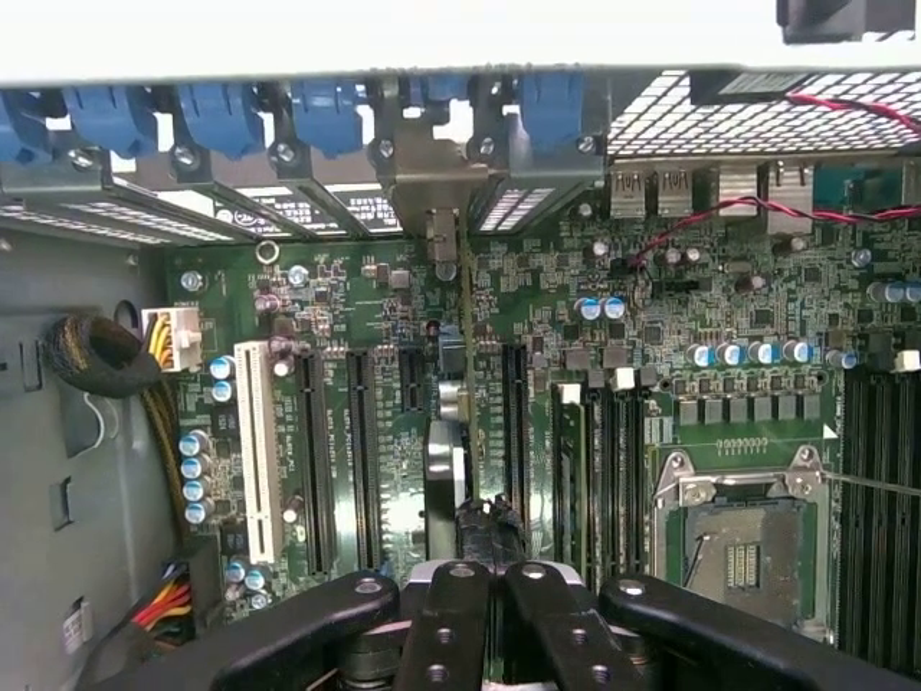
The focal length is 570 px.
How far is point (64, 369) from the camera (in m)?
0.160
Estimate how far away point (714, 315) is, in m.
0.231
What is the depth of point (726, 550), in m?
0.238
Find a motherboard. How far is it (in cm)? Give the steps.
Location: (654, 406)
Endpoints: (181, 391), (848, 417)
Size in pixels = √((848 − 181)² + (417 − 391)²) = 668 px
Actual size ≈ 27.6 cm
Depth = focal length × actual size ÷ size in pixels = 570 × 27.6 ÷ 668 = 23.6 cm
